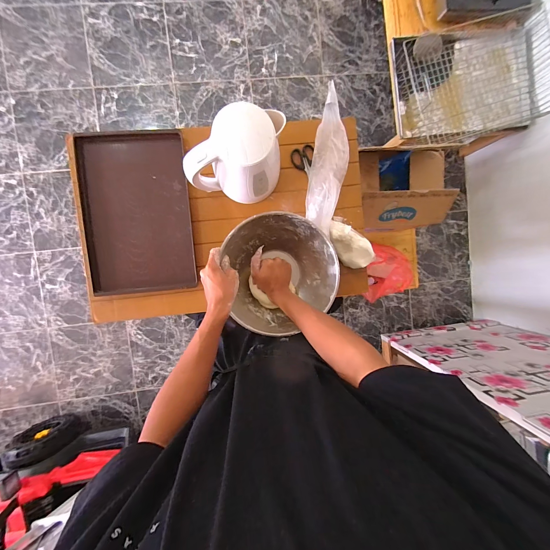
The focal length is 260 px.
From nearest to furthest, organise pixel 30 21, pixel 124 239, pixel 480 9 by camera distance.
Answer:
pixel 124 239 → pixel 480 9 → pixel 30 21

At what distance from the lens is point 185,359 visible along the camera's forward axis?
44.5 cm

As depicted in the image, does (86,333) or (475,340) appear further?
(86,333)

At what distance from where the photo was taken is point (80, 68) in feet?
4.090

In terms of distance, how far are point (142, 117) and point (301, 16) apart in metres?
0.946

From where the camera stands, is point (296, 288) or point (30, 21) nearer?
point (296, 288)

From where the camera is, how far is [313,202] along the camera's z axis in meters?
0.605

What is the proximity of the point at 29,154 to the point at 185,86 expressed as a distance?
83.7cm

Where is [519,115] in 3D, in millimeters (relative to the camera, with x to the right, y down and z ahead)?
(965, -632, 1021)

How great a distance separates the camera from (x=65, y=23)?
1.231 meters

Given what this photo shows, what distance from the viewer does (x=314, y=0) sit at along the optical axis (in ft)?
4.242

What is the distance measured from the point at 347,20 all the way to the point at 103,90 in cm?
125.7

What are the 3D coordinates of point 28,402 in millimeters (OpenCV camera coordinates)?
(-1298, 672, 1360)

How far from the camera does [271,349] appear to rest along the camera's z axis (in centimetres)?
54.7

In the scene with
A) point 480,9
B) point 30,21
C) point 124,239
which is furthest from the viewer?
point 30,21

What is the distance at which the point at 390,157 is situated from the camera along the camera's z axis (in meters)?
0.851

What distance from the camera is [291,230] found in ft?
1.969

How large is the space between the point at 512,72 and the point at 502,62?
5.8cm

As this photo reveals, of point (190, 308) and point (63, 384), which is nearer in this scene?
point (190, 308)

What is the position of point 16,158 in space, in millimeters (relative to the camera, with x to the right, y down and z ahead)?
(-1263, -568, 1260)

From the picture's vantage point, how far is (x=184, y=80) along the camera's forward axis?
1288 millimetres

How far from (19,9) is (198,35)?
0.816 metres

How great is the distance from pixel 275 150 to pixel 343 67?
1251 mm
